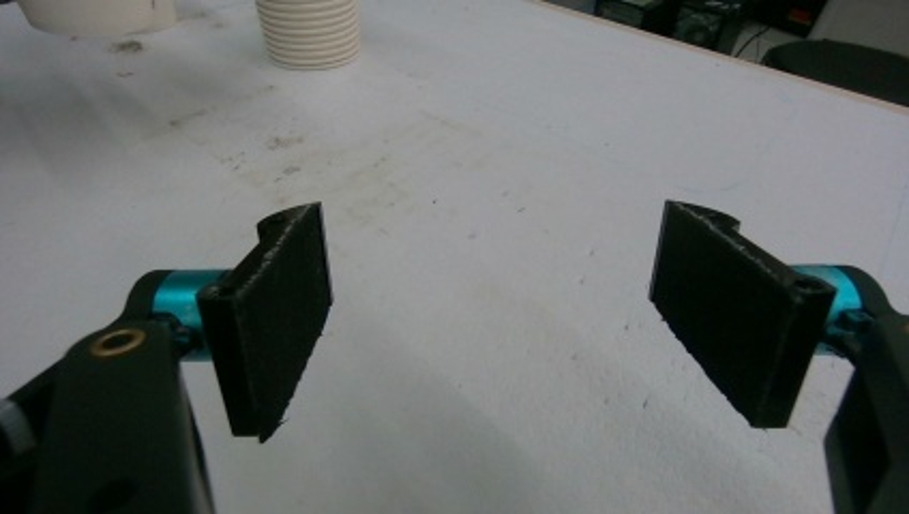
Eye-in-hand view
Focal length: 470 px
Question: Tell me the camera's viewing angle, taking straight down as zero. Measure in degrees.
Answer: about 45 deg

